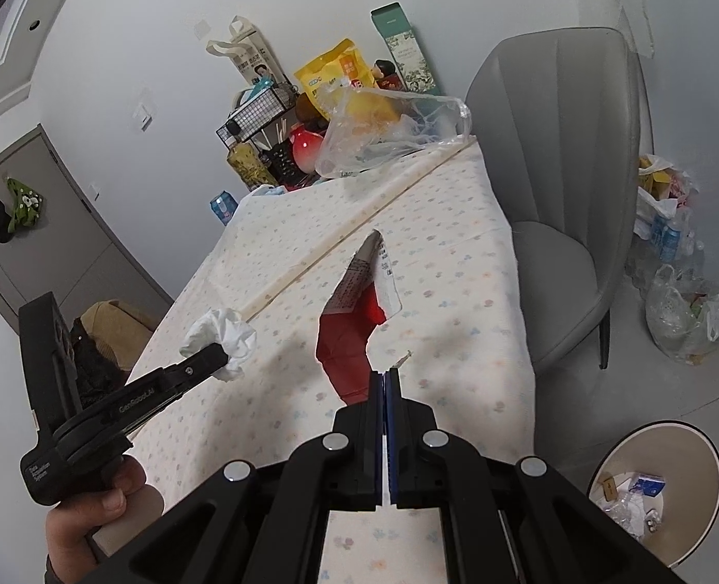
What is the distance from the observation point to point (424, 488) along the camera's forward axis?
64 millimetres

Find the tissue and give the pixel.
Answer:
[221, 332]

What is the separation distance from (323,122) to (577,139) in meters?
0.691

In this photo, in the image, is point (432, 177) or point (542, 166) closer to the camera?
point (432, 177)

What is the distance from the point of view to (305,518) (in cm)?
5.2

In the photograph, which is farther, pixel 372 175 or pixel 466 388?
pixel 372 175

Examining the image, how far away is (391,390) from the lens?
0.345 ft

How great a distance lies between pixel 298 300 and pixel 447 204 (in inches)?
8.41

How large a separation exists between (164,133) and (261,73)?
0.584 m

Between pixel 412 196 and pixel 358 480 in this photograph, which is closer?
pixel 358 480

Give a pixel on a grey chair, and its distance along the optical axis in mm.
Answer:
[555, 189], 595 mm

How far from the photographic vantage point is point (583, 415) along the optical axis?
2.248 ft

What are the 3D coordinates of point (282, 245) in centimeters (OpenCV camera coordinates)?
(-13.3, -7.9, 53.2)

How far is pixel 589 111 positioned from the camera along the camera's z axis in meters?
0.383

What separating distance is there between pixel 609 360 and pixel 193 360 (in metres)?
1.046

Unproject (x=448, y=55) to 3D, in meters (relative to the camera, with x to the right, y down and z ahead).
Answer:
(0.252, -0.707, 0.727)

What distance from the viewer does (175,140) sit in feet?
3.516

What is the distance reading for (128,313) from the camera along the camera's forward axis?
27.63 inches

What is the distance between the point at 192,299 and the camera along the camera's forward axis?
61.4 centimetres

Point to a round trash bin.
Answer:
(659,490)
